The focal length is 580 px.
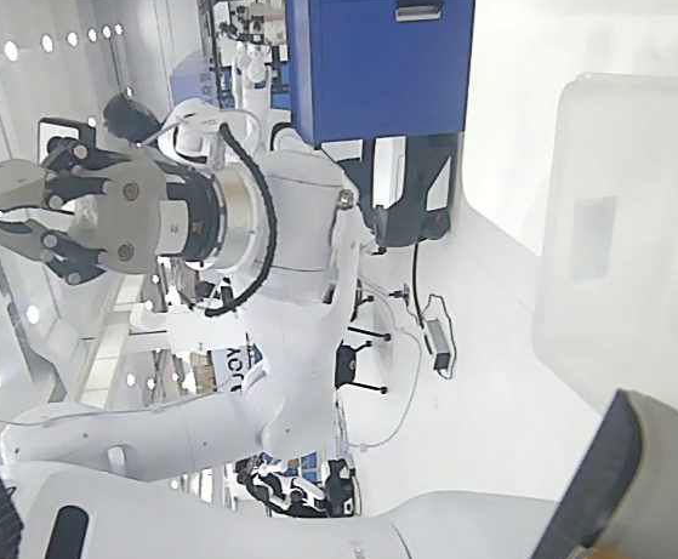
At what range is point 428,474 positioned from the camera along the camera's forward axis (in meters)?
2.997

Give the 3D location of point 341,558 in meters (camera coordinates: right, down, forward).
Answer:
(0.009, 0.219, 0.436)

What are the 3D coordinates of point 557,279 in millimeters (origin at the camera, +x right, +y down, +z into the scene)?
(164, 2, 464)

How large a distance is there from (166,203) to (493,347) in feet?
6.936

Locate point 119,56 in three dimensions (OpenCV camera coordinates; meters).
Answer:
(-2.851, -2.972, 7.996)

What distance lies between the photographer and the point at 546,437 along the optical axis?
1.994 metres

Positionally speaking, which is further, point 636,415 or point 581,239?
point 581,239

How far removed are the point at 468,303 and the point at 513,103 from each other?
1916mm

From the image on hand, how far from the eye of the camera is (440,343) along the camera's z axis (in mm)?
2798

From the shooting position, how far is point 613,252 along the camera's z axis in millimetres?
464

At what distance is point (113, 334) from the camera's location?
6.601 m

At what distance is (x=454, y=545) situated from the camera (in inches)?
17.63

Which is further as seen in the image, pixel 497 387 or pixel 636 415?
pixel 497 387

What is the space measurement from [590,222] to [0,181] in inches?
15.53

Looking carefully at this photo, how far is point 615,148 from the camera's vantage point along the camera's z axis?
435mm

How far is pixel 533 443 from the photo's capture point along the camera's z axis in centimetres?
206.5

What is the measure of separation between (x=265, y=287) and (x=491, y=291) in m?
1.971

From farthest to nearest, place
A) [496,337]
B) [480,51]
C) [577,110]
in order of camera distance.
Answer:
1. [496,337]
2. [480,51]
3. [577,110]

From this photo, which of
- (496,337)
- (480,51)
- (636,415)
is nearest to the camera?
(636,415)

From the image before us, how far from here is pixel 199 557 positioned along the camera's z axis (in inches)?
16.00

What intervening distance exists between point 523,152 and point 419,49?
0.915m

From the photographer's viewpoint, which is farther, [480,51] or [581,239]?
[480,51]

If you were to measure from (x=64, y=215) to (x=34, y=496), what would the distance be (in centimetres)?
22.0
